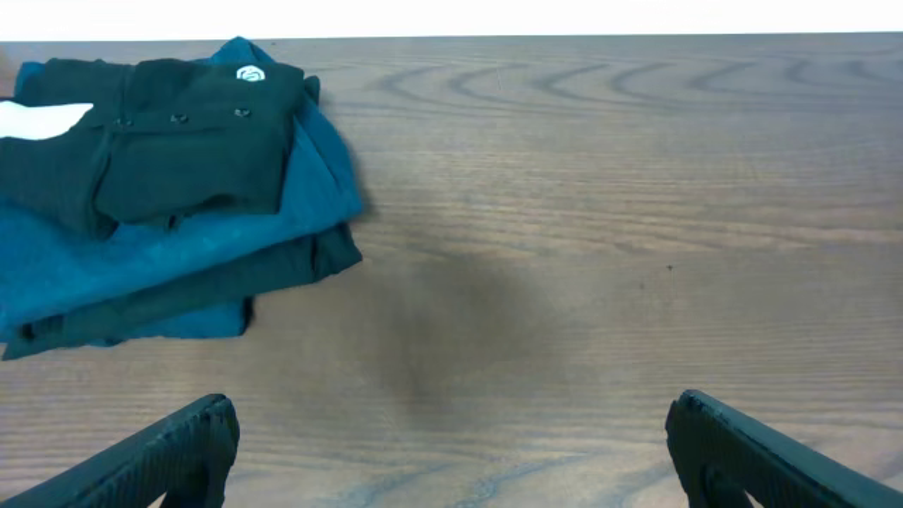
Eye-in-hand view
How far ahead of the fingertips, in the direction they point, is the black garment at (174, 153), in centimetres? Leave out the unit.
26.0
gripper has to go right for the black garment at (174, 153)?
No.
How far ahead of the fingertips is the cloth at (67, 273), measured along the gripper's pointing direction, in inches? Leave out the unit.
8.4
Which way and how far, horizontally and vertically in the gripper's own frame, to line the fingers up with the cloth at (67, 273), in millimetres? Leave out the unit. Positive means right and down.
-277, 82
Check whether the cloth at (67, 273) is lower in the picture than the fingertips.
No.
